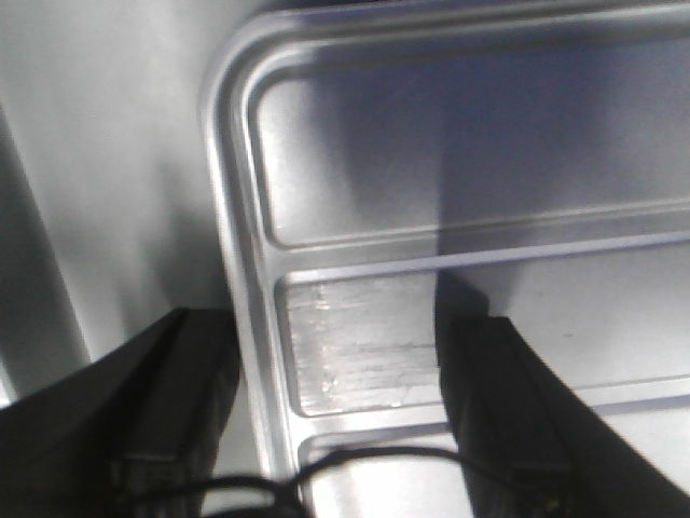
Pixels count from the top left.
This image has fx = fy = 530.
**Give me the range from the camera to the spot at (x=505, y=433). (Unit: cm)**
Roughly 8.3 centimeters.

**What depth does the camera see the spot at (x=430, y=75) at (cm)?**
Estimated at 9.8 centimeters.

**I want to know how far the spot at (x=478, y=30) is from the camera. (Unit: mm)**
Somewhere near 96 millimeters.

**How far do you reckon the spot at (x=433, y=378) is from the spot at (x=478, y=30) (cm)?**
I get 7.4 centimeters.

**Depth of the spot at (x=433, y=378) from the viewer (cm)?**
Approximately 12.2 centimeters.

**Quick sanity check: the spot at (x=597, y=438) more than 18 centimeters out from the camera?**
no

